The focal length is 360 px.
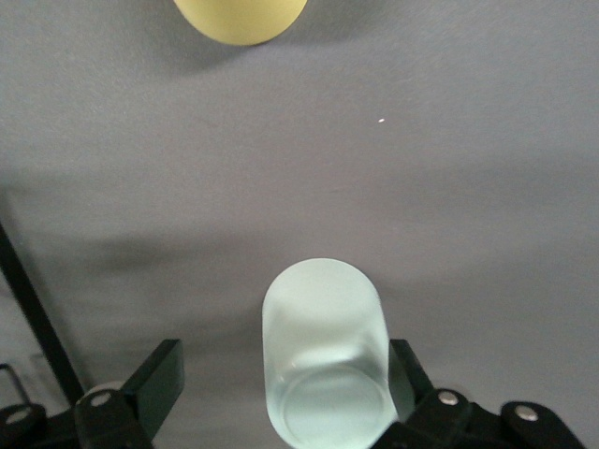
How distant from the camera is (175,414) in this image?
24.4 cm

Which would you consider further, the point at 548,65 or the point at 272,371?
the point at 548,65

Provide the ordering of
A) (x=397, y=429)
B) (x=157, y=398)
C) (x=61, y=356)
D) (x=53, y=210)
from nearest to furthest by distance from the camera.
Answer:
(x=397, y=429) → (x=157, y=398) → (x=53, y=210) → (x=61, y=356)

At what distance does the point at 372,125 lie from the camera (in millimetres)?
201

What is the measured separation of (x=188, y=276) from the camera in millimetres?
220

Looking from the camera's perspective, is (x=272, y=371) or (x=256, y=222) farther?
(x=256, y=222)

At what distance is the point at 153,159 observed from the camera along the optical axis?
0.201 metres

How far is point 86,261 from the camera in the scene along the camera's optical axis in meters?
0.215

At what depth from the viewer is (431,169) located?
20.9cm

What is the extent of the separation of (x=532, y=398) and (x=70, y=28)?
1.196ft

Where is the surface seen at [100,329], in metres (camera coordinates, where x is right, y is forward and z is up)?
(-0.127, 0.226, -0.065)

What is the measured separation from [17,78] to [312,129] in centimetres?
15.7

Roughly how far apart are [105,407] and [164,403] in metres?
0.033

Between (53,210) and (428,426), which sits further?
(53,210)

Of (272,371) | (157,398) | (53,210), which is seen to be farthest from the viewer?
(53,210)

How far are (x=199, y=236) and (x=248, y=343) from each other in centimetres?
7.7

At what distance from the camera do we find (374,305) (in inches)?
7.61

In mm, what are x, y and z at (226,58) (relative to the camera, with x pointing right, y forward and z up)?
(-40, 190, 88)

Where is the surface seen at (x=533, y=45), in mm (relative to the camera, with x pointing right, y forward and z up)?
(125, 194, 98)

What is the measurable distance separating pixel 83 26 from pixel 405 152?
0.599 feet

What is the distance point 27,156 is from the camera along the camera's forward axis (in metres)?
0.198

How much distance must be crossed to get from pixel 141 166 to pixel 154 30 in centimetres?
7.1

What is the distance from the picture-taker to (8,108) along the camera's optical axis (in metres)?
0.192
